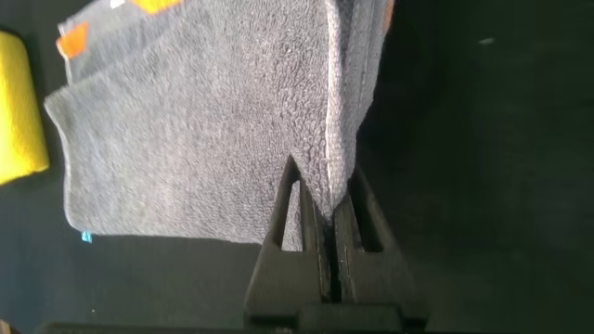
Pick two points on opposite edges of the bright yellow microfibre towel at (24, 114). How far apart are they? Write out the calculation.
True size ≈ 14.5 cm
Edges: (24, 47), (24, 174)
Size in the image = 174 − 47 = 127 px
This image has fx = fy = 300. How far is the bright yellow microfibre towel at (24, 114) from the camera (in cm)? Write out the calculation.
Depth = focal length × true size ÷ size in the image = 300 × 14.5 ÷ 127 = 34.3 cm
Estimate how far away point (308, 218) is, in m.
0.10
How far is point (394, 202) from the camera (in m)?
0.17
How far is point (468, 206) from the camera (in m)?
0.16
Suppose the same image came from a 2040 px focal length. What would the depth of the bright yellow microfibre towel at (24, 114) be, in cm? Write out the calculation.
Depth = focal length × true size ÷ size in the image = 2040 × 14.5 ÷ 127 = 232.9 cm
